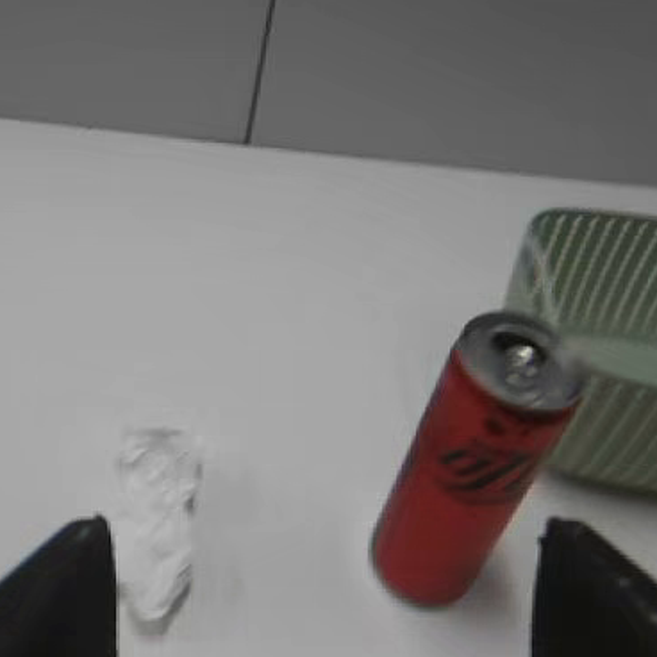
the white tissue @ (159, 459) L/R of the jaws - Left.
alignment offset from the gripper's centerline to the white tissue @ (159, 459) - 7.6 cm left; 13.4 cm down.
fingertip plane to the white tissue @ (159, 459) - 28.3 cm.
